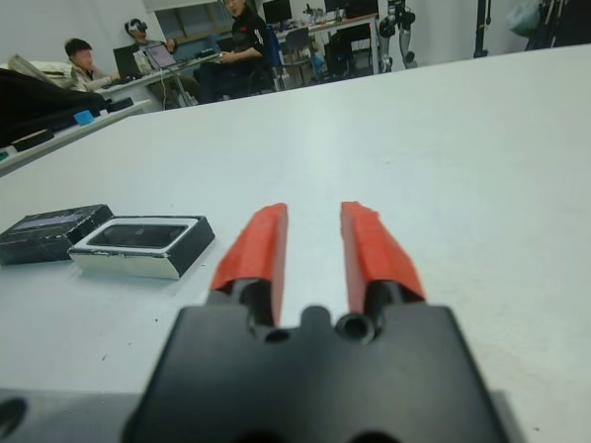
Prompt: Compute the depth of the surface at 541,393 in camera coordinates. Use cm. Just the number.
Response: 9.3

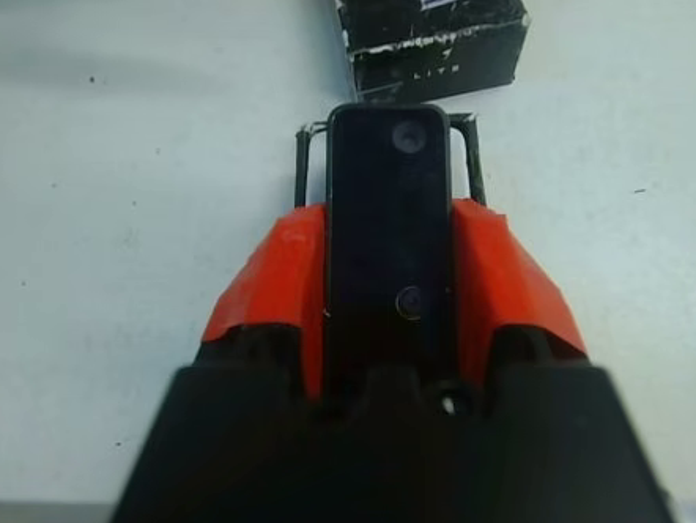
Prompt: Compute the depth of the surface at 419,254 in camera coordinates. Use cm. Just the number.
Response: 10.9

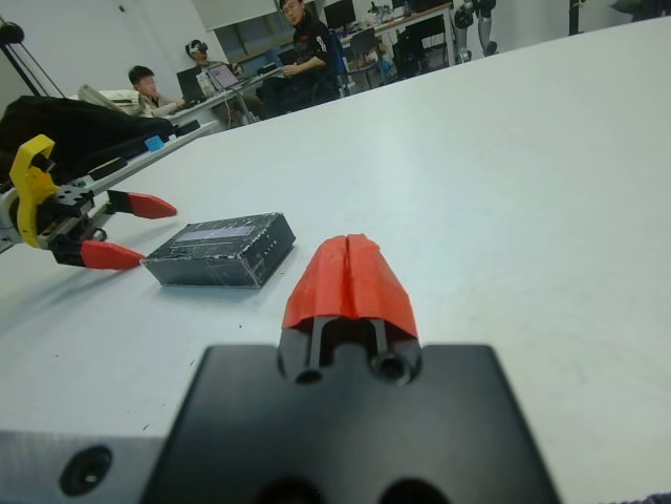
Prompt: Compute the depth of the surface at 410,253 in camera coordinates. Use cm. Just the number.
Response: 19.1

